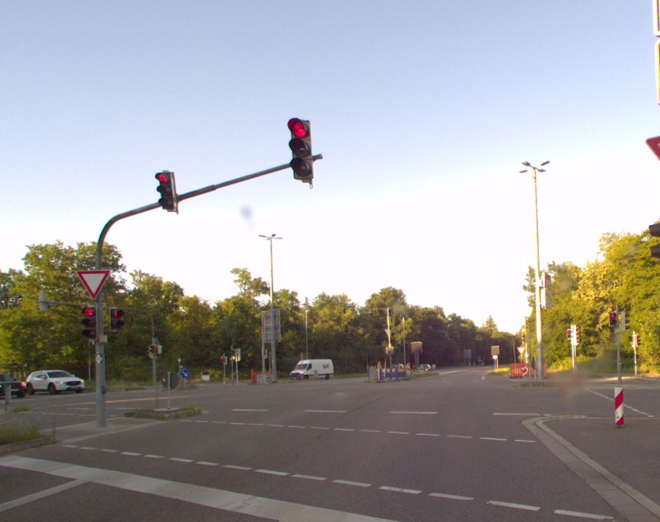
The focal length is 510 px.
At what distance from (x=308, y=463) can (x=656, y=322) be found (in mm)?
41790

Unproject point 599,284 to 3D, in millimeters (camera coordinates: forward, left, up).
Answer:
(60283, -34561, -2401)

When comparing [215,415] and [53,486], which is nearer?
[53,486]

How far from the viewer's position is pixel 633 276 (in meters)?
46.5

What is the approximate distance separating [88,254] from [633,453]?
8143 centimetres

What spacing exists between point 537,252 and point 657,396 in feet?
64.8

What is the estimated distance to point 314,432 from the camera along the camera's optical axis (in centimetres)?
1047

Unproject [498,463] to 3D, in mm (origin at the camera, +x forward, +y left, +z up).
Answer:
(6421, -2311, -2748)

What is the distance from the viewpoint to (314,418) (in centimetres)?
1350

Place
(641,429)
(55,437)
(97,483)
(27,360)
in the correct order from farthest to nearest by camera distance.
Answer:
(27,360) → (55,437) → (641,429) → (97,483)

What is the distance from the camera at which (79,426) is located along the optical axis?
576 inches

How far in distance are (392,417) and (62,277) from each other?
234 ft

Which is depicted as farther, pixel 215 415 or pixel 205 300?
pixel 205 300

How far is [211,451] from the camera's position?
9.00 metres

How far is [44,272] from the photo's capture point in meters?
78.8

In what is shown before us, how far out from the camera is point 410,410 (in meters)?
13.9

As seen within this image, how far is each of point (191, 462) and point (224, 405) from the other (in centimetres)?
1190

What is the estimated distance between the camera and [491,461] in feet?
21.8

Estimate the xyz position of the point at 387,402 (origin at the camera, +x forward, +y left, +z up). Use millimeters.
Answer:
(17248, -2002, -4823)

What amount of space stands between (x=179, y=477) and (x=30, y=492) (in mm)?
1618

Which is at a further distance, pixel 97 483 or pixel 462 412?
pixel 462 412

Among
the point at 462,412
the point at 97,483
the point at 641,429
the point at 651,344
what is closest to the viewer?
the point at 97,483

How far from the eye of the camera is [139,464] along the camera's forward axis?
818cm
